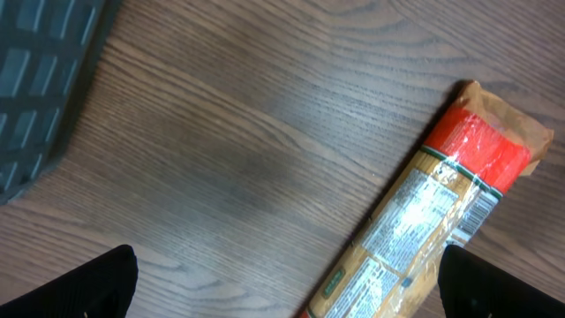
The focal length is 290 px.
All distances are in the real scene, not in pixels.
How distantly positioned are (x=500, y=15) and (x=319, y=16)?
0.153m

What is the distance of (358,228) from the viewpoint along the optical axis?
270mm

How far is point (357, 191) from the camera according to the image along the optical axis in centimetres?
26.4

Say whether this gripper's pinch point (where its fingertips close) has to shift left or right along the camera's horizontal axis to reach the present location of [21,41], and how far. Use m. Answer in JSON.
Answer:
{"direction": "left", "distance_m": 0.128}

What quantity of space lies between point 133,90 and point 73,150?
76 mm

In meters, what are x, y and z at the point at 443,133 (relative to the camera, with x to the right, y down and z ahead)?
(0.132, -0.022, 0.236)

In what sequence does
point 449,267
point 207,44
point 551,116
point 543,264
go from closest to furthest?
point 449,267 → point 207,44 → point 551,116 → point 543,264

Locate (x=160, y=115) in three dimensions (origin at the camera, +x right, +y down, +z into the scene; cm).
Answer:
(-10.6, -3.8, 24.5)

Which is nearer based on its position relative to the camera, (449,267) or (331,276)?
(449,267)

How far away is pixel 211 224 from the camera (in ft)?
0.870

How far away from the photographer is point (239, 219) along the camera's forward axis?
265 mm

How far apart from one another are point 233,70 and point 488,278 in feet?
0.721

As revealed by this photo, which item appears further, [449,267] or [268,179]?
[268,179]

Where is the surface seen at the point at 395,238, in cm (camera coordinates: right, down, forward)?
(9.3, 6.6, 23.9)

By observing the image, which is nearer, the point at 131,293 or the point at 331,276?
the point at 131,293

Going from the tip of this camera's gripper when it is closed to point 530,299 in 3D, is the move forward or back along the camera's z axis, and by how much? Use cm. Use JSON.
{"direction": "back", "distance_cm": 3.4}

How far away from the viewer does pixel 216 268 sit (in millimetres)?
274

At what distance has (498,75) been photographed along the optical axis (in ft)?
0.815

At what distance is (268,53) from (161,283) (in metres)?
0.237

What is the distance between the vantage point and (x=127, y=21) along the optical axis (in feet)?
0.755

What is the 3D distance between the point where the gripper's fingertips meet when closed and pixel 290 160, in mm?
164

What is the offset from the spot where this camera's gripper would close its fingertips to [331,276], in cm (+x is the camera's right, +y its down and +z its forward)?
(4.5, 7.4, 16.8)

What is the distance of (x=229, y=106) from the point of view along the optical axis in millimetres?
246

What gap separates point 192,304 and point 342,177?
0.626 ft

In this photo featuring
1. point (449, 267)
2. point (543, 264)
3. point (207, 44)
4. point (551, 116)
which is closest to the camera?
point (449, 267)

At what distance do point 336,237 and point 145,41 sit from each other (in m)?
0.239

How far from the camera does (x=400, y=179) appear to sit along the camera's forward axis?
25.1cm
